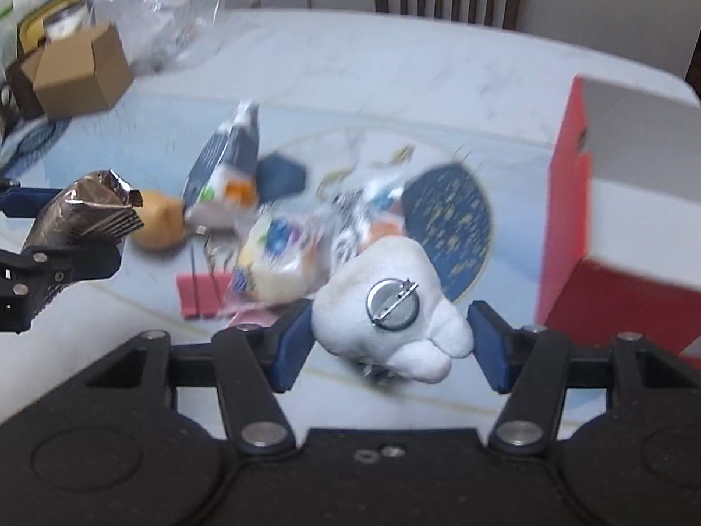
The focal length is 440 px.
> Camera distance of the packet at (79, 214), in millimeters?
Approximately 169 mm
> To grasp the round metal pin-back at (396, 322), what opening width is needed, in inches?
Approximately 0.7 in
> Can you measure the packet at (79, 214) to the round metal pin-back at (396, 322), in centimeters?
Approximately 15.9 cm
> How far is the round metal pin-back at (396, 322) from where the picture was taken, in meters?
Approximately 0.135 m
